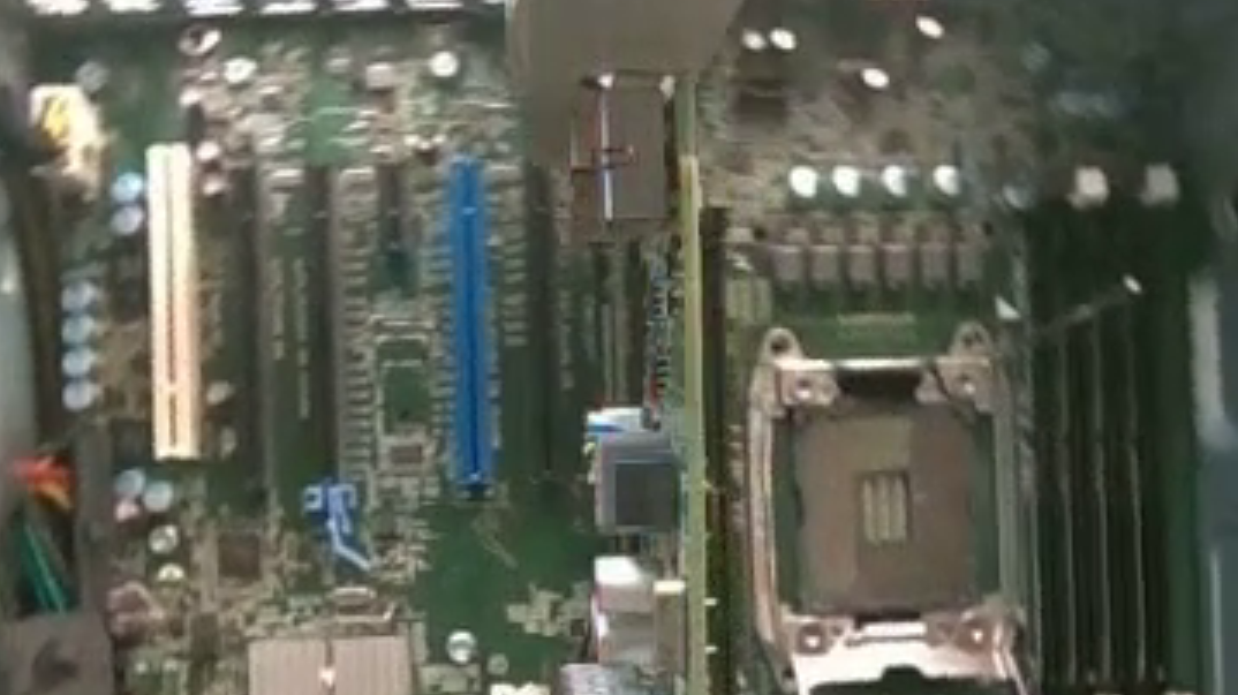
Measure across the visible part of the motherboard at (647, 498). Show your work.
True size ≈ 30.6 cm
Edge pixels: (118, 536), (1191, 461)
Size in the image = sqrt((1191 - 118)^2 + (536 - 461)^2) = 1076 px
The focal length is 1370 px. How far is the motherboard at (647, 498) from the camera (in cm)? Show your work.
Depth = focal length * true size / size in the image = 1370 * 30.6 / 1076 = 39.0 cm
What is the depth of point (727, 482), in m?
0.39
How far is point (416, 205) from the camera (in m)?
0.39
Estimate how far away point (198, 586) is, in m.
0.38
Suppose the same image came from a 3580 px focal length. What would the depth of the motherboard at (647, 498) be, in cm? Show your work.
Depth = focal length * true size / size in the image = 3580 * 30.6 / 1076 = 101.8 cm
